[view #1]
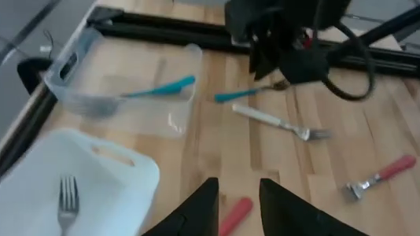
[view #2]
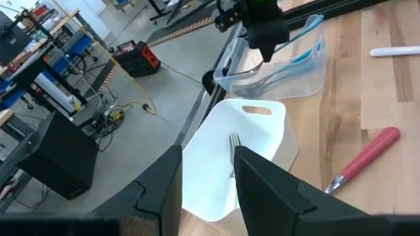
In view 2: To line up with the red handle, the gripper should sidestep right.
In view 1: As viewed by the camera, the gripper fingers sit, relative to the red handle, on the left.
